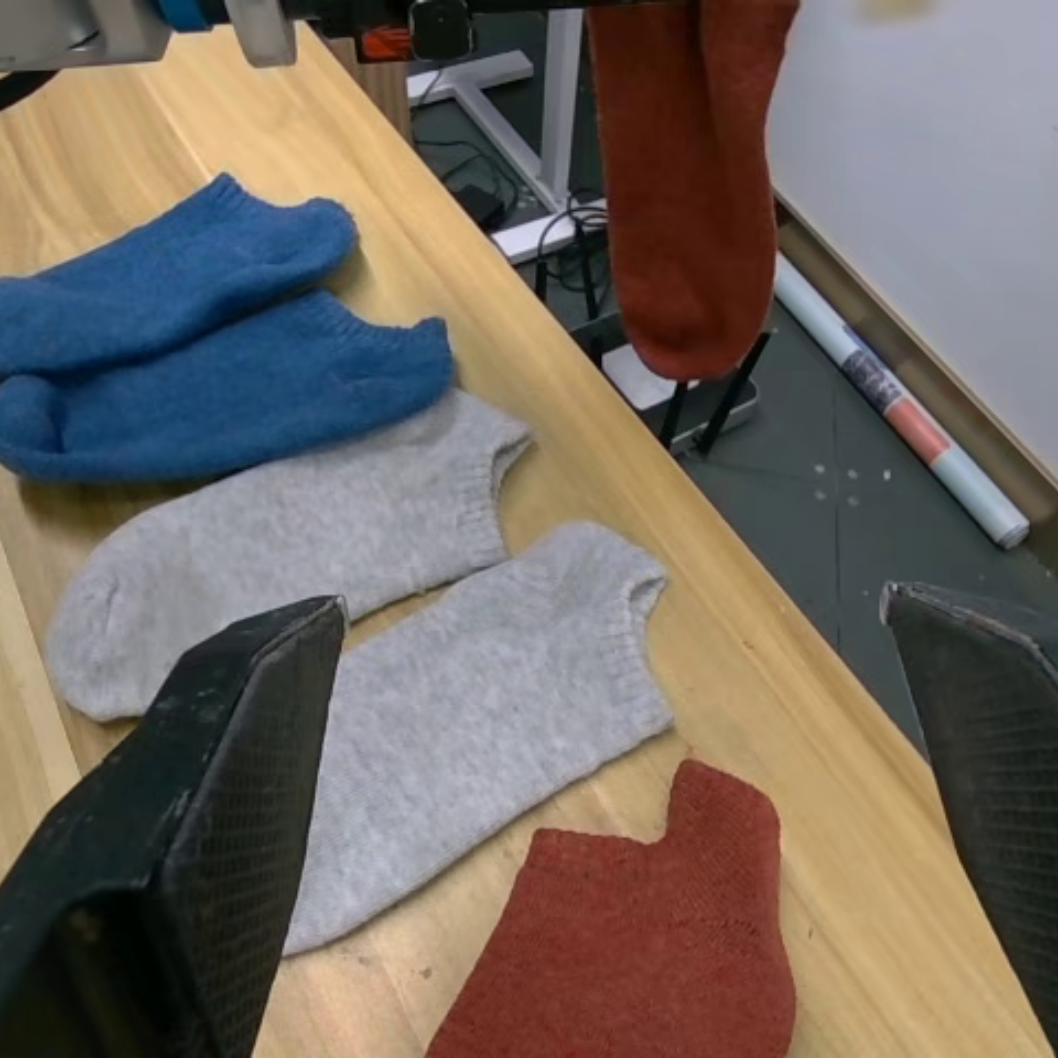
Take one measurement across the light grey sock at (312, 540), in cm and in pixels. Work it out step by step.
Physical span: about 18.1 cm
Opposite edges: (47, 653), (516, 455)
Apparent span = sqrt((516 - 47)^2 + (653 - 455)^2) = 509 px
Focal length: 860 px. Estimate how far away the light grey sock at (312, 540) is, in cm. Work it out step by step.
Distance = focal length * physical span / apparent span = 860 * 18.1 / 509 = 30.6 cm
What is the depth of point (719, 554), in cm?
31.9
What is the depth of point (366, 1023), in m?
0.236
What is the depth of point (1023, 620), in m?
0.082
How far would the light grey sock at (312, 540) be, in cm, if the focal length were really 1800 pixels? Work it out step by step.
Distance = focal length * physical span / apparent span = 1800 * 18.1 / 509 = 64.0 cm
